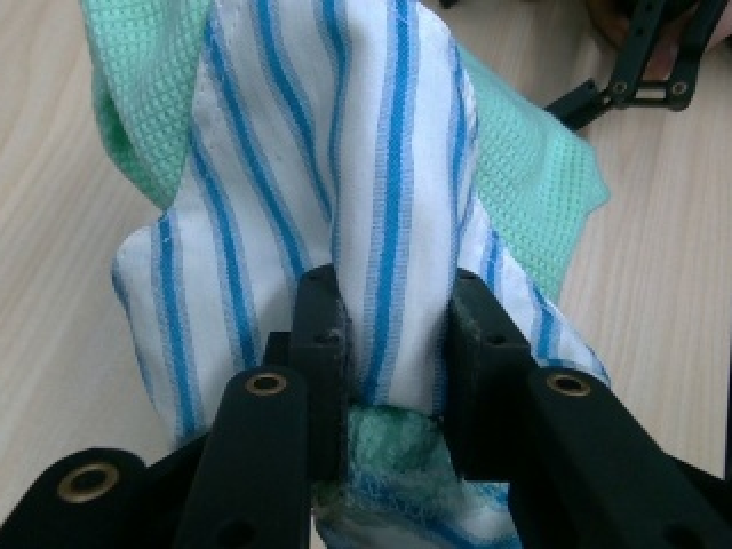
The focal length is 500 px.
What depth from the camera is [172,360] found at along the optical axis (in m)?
0.099

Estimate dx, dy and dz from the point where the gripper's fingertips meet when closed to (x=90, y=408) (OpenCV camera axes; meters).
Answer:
(-0.113, 0.045, 0.075)

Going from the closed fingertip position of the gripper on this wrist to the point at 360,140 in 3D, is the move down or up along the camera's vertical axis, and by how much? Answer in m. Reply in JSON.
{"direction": "up", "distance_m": 0.030}

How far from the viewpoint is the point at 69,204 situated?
0.211 m

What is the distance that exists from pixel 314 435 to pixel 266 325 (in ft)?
0.102

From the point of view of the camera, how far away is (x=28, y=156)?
0.703 feet

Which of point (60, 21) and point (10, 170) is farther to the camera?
point (60, 21)

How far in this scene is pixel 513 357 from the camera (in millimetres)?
76

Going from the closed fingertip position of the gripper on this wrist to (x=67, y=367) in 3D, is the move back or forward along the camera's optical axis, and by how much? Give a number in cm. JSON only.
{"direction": "forward", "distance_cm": 7.8}

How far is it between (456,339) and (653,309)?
20.2 cm

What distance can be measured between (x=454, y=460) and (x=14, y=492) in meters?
0.179

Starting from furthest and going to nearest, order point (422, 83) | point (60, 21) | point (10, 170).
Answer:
point (60, 21)
point (10, 170)
point (422, 83)

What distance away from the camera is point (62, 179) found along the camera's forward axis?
21.4 cm

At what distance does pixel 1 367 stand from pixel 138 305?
13.4 cm

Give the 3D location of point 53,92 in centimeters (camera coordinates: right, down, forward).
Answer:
(-14.7, -8.6, 22.5)

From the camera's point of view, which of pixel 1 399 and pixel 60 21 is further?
pixel 60 21

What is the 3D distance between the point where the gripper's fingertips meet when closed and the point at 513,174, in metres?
0.049

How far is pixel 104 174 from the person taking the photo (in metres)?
0.218

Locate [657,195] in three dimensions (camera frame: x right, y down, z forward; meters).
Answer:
(0.152, -0.041, 0.266)

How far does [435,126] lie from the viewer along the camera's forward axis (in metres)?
0.088

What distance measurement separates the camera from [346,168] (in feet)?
0.282

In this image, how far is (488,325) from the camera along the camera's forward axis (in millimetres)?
80

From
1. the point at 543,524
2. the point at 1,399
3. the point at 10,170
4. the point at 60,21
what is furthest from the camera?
the point at 60,21

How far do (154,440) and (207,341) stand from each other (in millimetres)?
116

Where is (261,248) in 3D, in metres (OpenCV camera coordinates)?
(-0.022, -0.006, 0.105)

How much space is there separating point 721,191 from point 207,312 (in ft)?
0.947

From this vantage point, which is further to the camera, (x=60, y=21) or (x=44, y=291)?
(x=60, y=21)
